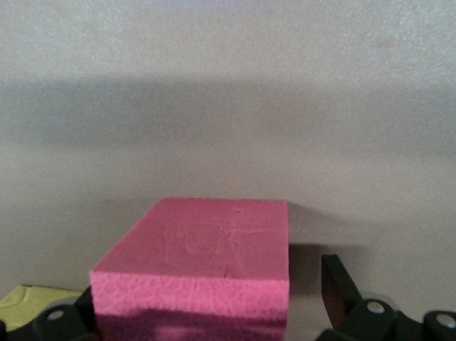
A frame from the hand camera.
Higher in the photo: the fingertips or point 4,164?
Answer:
Point 4,164.
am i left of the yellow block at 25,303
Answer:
Nope.
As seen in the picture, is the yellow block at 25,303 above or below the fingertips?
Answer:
Below.
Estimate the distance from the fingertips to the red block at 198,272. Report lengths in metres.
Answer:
About 0.069 metres.
